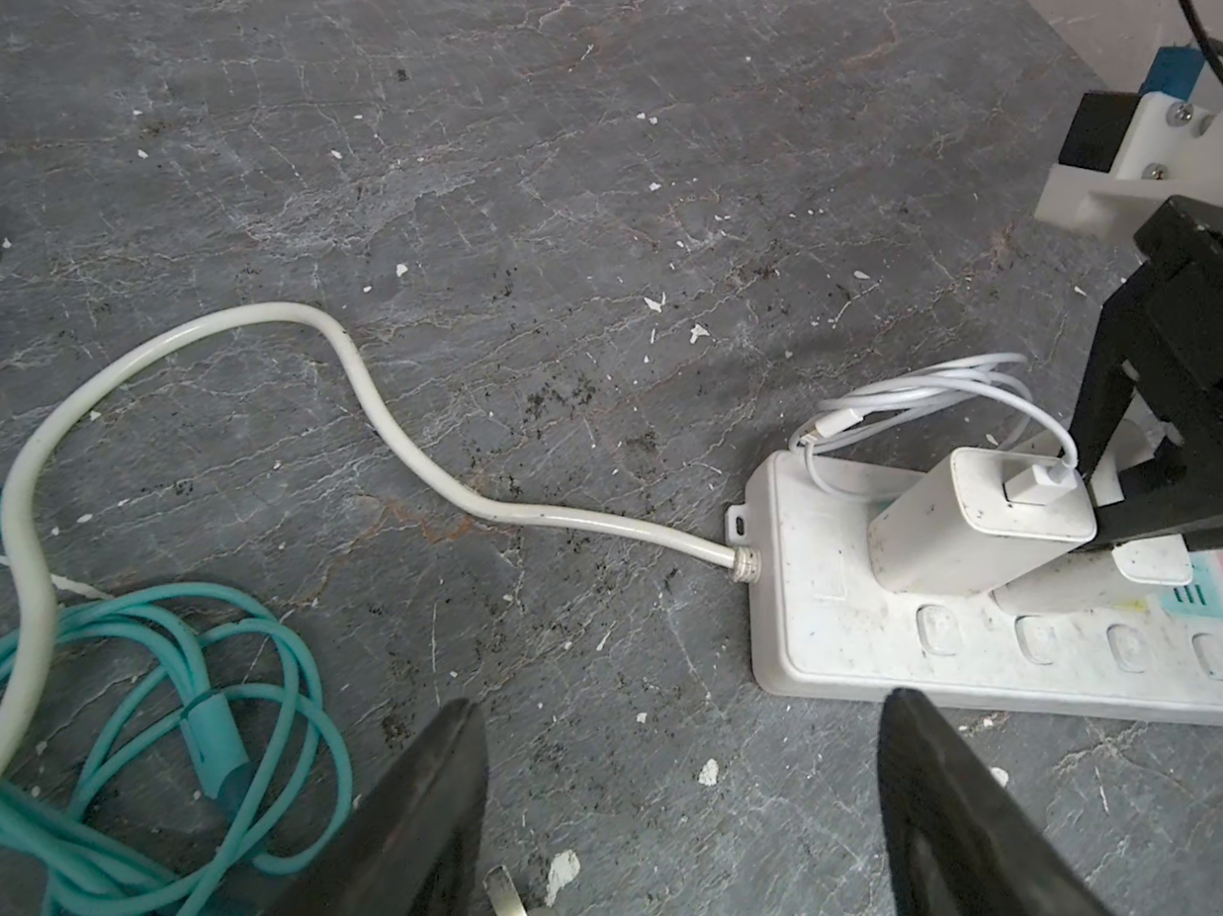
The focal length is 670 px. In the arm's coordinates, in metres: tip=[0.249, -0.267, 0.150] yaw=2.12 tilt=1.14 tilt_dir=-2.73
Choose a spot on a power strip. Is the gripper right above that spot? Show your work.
Power strip: at (1158, 659)
Spot straight below the gripper: (560, 832)
Gap right in the image ≈ 0.221 m
Gap up in the image ≈ 0.054 m
Image right, in the arm's axes = (cos(yaw), sin(yaw)) = (cos(2.12), sin(2.12)) = (-0.522, 0.853)
Image up, in the arm's axes = (-sin(yaw), cos(yaw)) = (-0.853, -0.522)
Move = gap right * image right + gap up * image up = 0.221 * (-0.522, 0.853) + 0.054 * (-0.853, -0.522) = (-0.161, 0.160) m
New position = tip + move = (0.249, -0.267) + (-0.161, 0.160) = (0.088, -0.107) m
Distance to move = sqrt((-0.161)^2 + 0.160^2) = 0.227 m
Lined up (within 0.02 m)? 0.227 >= 0.02, so no
